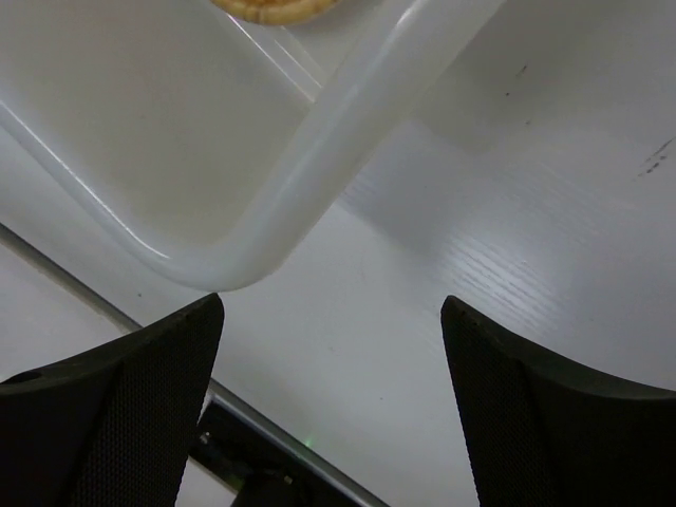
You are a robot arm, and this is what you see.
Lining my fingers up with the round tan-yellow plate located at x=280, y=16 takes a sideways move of 2.5 centimeters to the left.
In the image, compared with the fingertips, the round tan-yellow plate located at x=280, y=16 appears higher.
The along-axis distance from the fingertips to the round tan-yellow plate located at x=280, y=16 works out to 11.9 centimeters.
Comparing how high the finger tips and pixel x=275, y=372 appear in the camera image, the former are higher.
